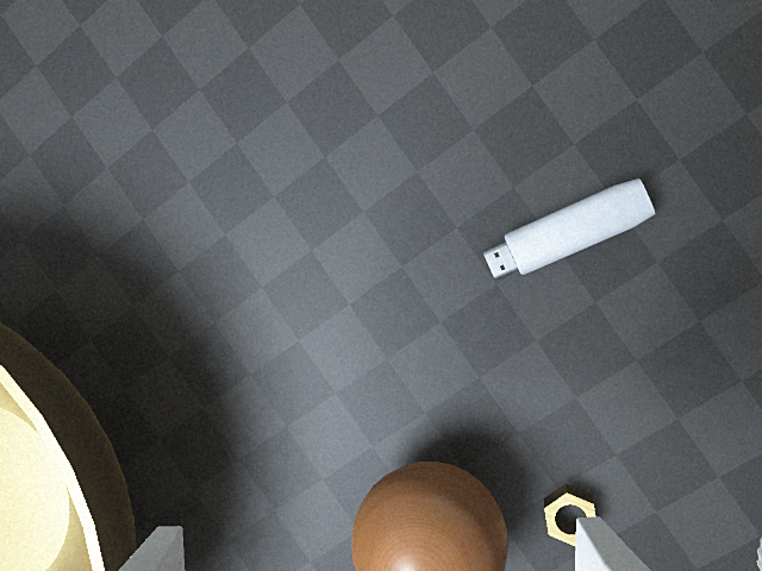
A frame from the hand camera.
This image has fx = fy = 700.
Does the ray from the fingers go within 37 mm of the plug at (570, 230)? no
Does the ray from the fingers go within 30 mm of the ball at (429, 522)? yes
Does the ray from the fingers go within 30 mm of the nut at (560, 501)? no
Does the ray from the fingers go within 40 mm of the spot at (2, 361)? no
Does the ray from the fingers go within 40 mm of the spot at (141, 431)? no
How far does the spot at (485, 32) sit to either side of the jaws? Maybe 3 cm to the right.
